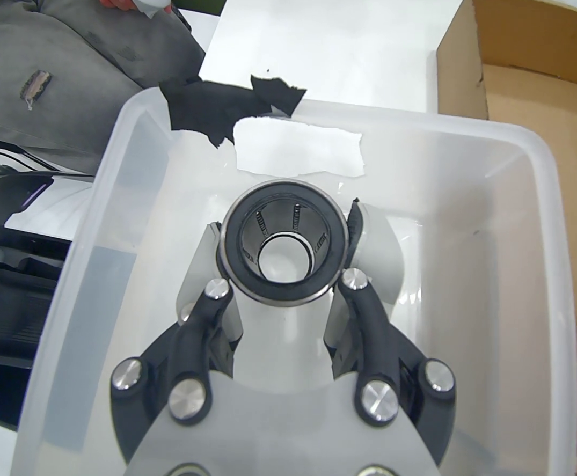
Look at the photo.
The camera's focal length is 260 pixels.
The surface at column 72, row 173 or the surface at column 115, row 128, which one's closer?
Answer:
the surface at column 115, row 128
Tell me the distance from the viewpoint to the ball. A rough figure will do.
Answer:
ball not found
Which is more close to camera, the surface at column 37, row 13 or the surface at column 552, row 353?
Answer:
the surface at column 552, row 353
Any cylindrical bearing sleeve in view? Write 1 for yes and 0 for no.
Answer:
1
